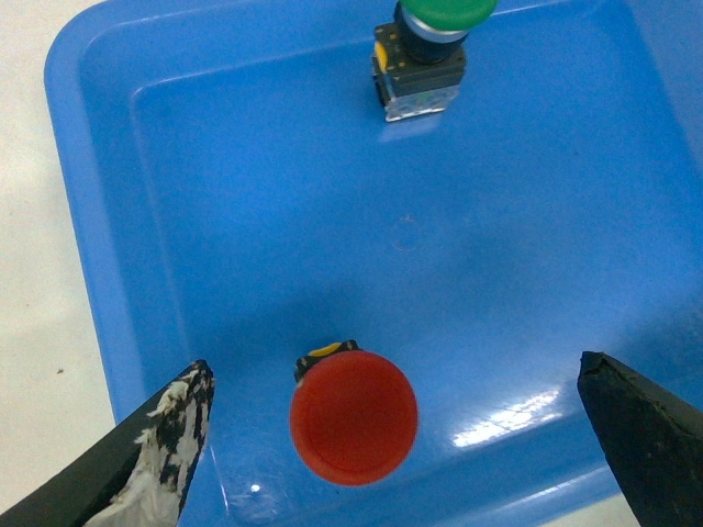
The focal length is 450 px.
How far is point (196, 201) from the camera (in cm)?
21.2
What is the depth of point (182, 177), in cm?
21.3
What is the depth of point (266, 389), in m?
0.200
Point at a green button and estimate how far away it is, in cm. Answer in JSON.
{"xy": [431, 45], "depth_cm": 17.1}
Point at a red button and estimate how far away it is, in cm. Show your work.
Position in the image: (354, 415)
Endpoints: (345, 486), (363, 351)
Size in pixels = √((363 - 345)² + (486 - 351)²) = 136 px
Physical size ≈ 3.8 cm
Depth = focal length · physical size / size in pixels = 450 · 3.8 / 136 = 12.6 cm
